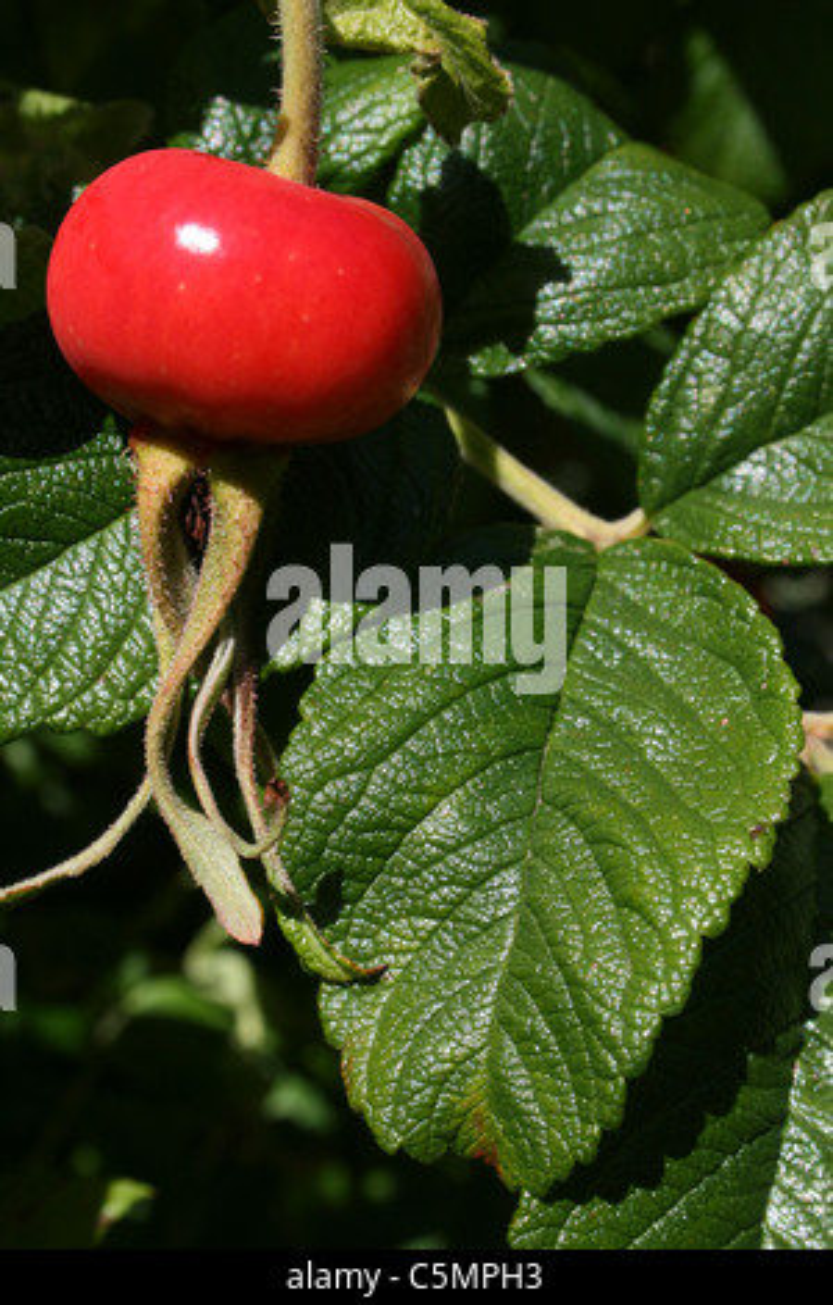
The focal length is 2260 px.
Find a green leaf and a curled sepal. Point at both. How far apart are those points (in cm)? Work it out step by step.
Green leaf: at (540, 853), depth ≈ 15.1 cm
Curled sepal: at (190, 645), depth ≈ 13.9 cm
Offset in the image plane ≈ 2.6 cm
Depth offset = 15.1 − 13.9 = 1.2 cm
Distance = √(offset in the image plane² + depth offset²) = √(2.6² + 1.2²) = 2.9 cm
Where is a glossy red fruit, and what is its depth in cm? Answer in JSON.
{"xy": [240, 301], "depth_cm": 13.3}
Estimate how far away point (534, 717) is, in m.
0.154
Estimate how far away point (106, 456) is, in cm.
15.7
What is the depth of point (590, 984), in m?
0.147
